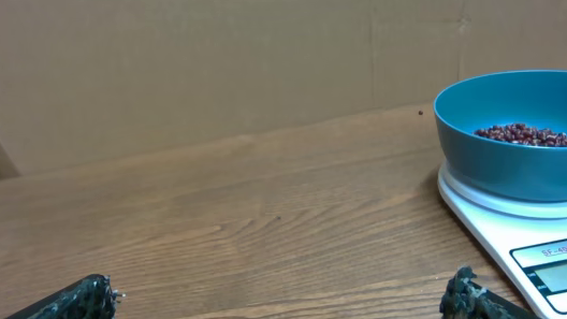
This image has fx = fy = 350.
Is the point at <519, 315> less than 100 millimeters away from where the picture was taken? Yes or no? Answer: yes
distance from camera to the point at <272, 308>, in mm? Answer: It's about 286 millimeters away.
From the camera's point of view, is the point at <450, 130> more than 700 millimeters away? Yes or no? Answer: no
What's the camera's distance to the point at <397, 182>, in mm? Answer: Depth: 412 millimeters.
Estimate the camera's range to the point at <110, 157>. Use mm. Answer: Maybe 626 millimeters.
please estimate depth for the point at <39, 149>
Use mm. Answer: The camera is 612 millimeters from the point at <39, 149>.
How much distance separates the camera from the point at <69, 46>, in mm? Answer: That's 540 millimeters.
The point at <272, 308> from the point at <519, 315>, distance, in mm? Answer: Around 242 millimeters, point to point.
